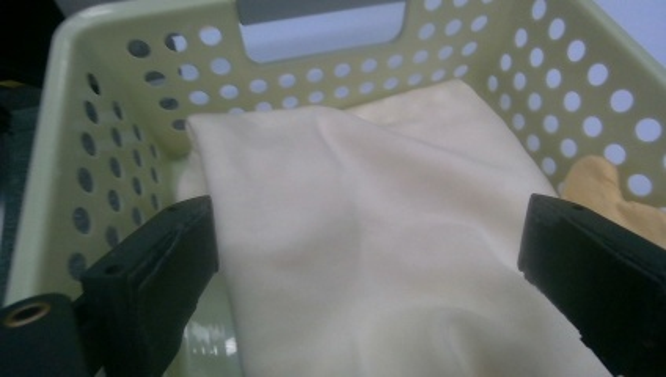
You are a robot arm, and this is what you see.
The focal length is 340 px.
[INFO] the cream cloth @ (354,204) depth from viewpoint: 14.9 centimeters.
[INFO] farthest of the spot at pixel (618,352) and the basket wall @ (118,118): The basket wall @ (118,118).
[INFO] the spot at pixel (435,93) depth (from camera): 19.3 centimeters.
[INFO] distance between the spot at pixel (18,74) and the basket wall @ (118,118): 110.4 centimeters.
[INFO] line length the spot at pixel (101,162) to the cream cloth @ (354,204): 9.8 centimeters.
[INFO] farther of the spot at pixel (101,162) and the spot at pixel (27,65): The spot at pixel (27,65).
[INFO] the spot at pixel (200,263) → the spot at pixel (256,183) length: 5.7 centimeters.
